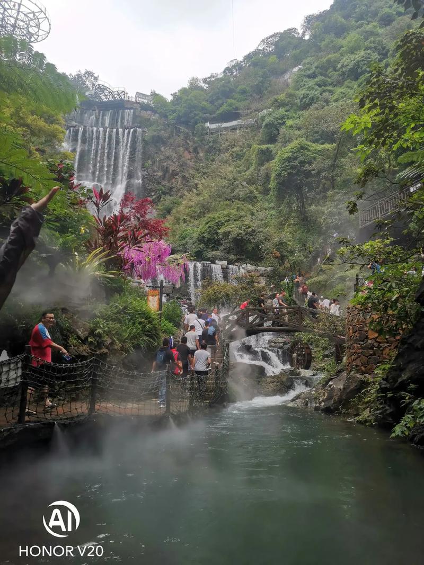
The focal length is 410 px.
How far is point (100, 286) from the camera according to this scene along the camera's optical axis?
11547 mm

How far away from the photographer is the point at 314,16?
240 ft

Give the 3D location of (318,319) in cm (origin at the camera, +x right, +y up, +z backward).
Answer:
(472, -162, -1806)

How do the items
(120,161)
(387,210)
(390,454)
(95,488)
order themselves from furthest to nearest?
(120,161) > (387,210) > (390,454) > (95,488)

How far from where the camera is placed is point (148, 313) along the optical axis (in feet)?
39.9

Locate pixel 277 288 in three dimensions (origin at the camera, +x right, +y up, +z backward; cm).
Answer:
(473, -42, -2952)

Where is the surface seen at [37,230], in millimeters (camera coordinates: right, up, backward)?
(-1039, 312, -2430)

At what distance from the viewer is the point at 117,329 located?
34.4 feet

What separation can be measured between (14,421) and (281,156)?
109 ft

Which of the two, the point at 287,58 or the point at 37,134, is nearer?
the point at 37,134

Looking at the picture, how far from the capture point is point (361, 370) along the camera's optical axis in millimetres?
11594

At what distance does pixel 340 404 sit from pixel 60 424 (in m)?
8.01

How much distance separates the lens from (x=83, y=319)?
9.88 metres

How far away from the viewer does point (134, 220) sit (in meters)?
14.2

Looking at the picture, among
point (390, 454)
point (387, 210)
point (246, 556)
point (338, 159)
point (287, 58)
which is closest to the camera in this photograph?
point (246, 556)

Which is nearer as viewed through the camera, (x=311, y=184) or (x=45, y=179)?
(x=45, y=179)

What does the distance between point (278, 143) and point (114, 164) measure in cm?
1952

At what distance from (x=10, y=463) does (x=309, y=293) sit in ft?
77.8

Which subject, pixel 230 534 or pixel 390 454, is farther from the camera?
pixel 390 454

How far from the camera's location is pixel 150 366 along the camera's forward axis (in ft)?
37.8

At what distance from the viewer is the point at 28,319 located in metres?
8.59

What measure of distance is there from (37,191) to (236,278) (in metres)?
21.0

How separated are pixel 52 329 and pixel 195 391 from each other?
12.4 ft
